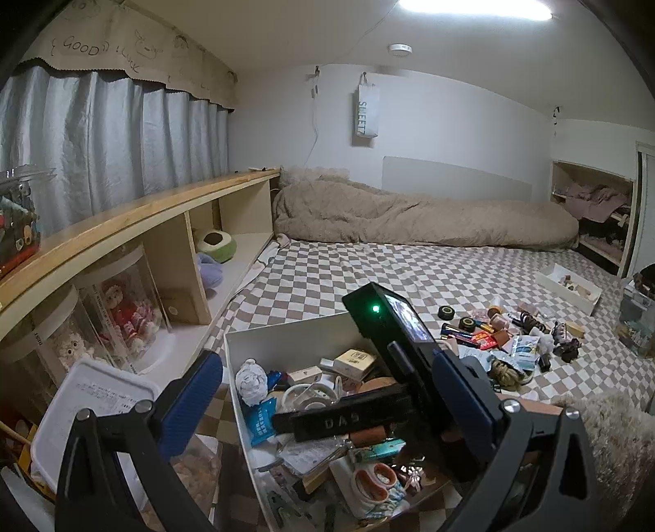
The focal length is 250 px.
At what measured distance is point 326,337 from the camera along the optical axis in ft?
1.397

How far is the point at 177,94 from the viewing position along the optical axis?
0.631 m

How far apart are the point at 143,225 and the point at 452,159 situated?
5.098 ft

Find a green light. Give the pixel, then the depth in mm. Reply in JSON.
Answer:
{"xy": [376, 309], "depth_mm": 168}

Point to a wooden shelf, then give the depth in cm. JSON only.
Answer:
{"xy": [135, 221], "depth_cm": 25.9}

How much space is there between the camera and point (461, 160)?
49.04 inches

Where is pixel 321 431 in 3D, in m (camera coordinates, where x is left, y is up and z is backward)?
(0.002, -0.093, -0.136)

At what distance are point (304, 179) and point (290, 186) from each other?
0.350 feet

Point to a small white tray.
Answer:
[569,287]

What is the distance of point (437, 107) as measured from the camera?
3.630 feet

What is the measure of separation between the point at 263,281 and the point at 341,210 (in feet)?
1.783

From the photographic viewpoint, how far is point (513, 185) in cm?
127.4

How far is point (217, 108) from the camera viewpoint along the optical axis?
0.977 meters

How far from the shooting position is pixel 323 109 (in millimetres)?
1148

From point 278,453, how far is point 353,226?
3.202 feet

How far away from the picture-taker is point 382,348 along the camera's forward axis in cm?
15.7

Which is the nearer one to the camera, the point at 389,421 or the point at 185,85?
the point at 389,421

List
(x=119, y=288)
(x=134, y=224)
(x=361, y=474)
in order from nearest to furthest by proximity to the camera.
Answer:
(x=361, y=474)
(x=134, y=224)
(x=119, y=288)

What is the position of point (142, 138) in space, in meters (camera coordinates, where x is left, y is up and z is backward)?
(0.577, 0.452, -0.542)

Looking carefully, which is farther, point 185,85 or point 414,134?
point 414,134
